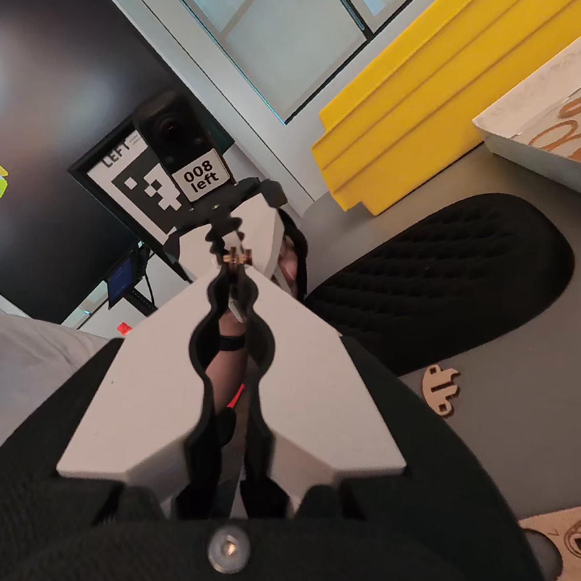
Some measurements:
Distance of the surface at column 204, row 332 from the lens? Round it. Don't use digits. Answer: Ten centimetres.
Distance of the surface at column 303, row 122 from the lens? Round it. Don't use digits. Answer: Two hundred fifty-nine centimetres.
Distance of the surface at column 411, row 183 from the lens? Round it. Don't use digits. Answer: Thirty-eight centimetres.
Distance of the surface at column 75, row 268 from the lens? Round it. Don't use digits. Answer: One hundred sixty-one centimetres.
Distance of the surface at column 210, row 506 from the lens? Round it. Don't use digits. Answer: Thirty-two centimetres.
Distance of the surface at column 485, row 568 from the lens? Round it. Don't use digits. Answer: Six centimetres.
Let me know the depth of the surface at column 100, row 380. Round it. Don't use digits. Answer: Eight centimetres.
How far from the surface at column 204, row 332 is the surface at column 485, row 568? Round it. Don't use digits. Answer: Seven centimetres.
